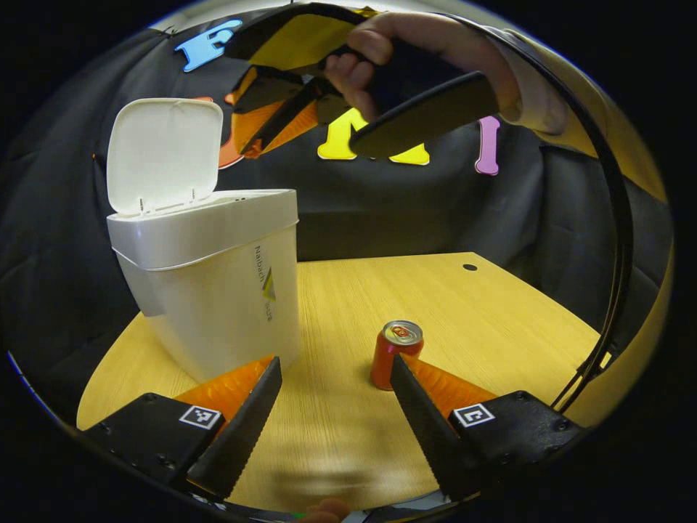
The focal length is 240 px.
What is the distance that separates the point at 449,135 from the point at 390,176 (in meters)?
0.291

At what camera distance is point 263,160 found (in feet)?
1.713

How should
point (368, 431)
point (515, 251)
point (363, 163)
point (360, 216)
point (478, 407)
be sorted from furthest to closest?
point (515, 251)
point (360, 216)
point (363, 163)
point (368, 431)
point (478, 407)

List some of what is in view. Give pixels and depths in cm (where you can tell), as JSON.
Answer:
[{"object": "black cable", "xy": [621, 221]}, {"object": "red pop can", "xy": [388, 351], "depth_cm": 25.3}, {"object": "wooden desk", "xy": [457, 305], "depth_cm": 49.4}, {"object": "white garbage bin", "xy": [214, 290], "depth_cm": 17.6}]

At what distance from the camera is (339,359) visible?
0.347 metres

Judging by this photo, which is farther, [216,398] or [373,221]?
[373,221]

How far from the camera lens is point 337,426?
0.731 ft

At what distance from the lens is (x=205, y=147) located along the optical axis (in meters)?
0.270

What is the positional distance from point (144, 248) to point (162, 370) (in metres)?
0.296

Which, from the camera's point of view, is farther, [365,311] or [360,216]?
[360,216]

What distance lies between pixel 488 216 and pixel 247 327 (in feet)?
2.963

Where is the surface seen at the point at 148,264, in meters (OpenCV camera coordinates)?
(-0.160, 0.001, 0.135)

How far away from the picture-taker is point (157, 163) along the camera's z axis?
0.211 m

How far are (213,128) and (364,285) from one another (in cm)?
51.7

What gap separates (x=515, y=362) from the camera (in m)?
0.300

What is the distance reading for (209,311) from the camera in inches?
7.01

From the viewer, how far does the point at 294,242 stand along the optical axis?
27.9 centimetres

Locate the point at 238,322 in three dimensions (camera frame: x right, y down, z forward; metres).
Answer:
(-0.110, 0.070, 0.208)
